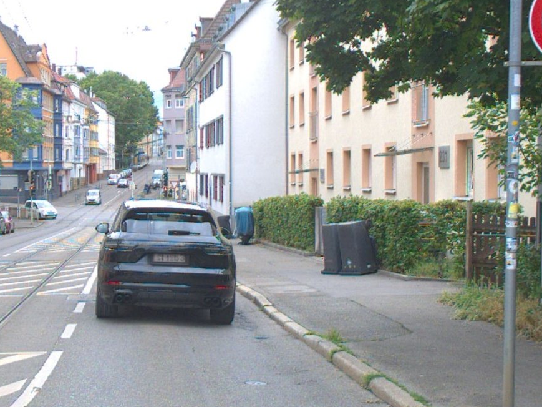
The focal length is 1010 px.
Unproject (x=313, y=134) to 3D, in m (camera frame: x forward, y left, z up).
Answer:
(43.44, -1.79, 2.80)

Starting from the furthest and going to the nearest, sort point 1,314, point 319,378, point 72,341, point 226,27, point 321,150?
1. point 226,27
2. point 321,150
3. point 1,314
4. point 72,341
5. point 319,378

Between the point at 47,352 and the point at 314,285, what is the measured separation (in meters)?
7.90

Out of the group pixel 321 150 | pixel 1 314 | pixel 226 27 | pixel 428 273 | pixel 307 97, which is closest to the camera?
pixel 1 314

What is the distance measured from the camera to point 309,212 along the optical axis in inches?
1144

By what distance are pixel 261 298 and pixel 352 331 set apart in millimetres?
4574

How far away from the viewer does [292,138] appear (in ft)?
161

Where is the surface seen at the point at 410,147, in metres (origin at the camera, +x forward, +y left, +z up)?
(26.41, -3.54, 1.39)

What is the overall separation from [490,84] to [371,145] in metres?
24.4

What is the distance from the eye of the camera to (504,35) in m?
10.1

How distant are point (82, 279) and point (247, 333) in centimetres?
824

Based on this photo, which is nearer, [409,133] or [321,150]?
[409,133]

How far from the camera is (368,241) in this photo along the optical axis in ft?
67.6

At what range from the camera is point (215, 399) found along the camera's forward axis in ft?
27.0

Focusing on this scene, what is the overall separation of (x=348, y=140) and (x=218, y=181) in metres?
18.8

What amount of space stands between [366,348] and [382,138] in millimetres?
21708

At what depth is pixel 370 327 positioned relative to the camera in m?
12.2

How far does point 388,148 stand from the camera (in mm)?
31271

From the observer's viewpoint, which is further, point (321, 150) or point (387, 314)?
point (321, 150)

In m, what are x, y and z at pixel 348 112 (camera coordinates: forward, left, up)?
(36.37, -2.73, 3.08)

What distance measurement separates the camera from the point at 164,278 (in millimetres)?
13126

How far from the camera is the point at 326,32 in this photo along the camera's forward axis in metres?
11.1
